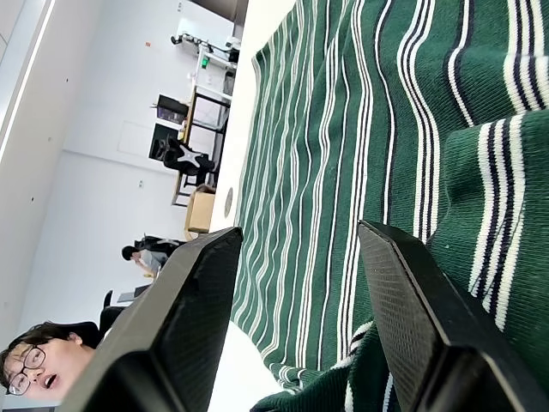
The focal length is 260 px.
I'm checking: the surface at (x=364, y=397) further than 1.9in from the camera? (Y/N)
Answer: Y
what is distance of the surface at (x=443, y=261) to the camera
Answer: Close to 8.5cm.
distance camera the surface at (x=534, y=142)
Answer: It's 6.8cm away.
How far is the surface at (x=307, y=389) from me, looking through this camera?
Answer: The depth is 8.7cm.
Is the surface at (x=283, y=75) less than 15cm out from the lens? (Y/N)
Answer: N
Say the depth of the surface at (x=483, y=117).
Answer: Close to 8.7cm.
